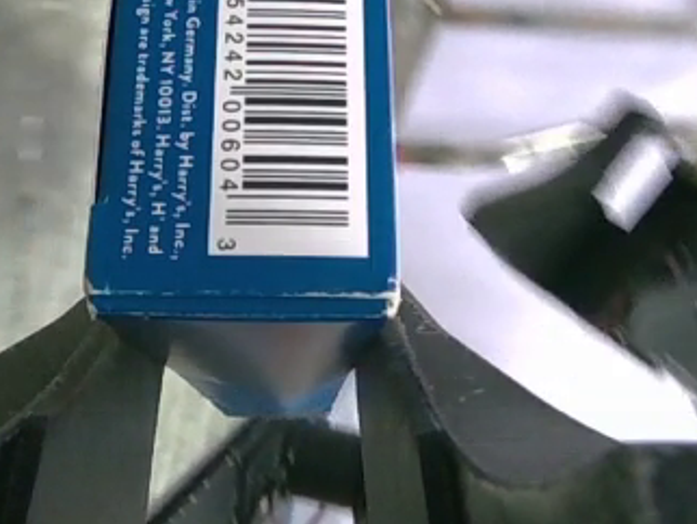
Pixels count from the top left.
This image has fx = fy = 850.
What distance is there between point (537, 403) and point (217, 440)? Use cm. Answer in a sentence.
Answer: A straight line from point (537, 403) to point (217, 440) would be 50.3 centimeters long.
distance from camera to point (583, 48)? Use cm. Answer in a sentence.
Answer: Along the camera's viewing axis, point (583, 48) is 86.8 centimeters out.
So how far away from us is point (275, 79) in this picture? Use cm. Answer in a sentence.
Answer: Relative to the camera, point (275, 79) sits at a depth of 9.7 centimeters.
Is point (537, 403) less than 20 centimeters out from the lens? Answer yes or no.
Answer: yes
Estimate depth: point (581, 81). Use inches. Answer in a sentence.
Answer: The range from the camera to point (581, 81) is 34.4 inches.
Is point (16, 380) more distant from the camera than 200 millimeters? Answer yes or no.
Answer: no
